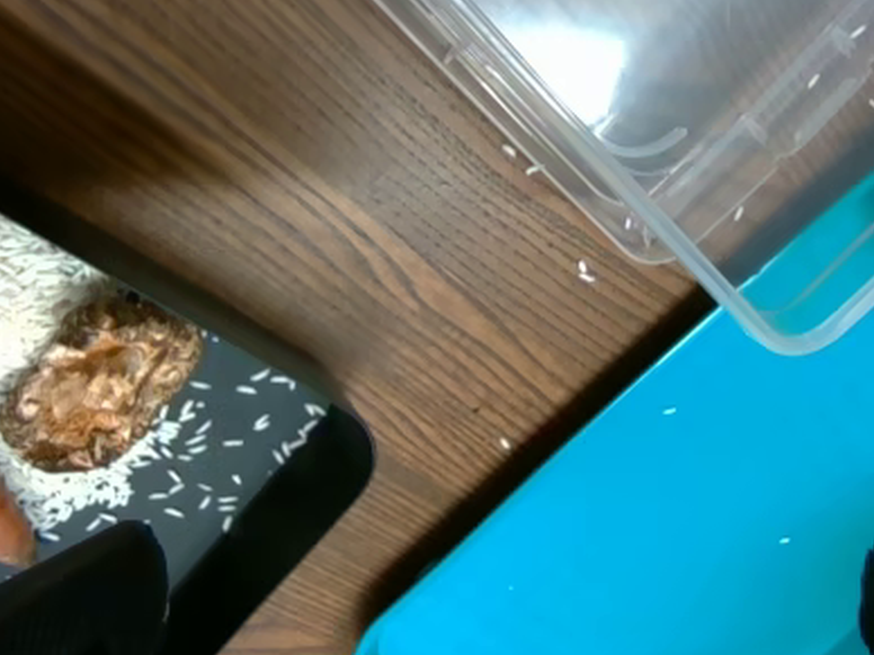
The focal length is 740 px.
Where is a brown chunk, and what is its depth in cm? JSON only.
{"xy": [111, 372], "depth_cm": 21.8}
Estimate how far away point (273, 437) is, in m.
0.27
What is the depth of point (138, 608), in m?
0.09
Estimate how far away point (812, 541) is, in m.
0.41
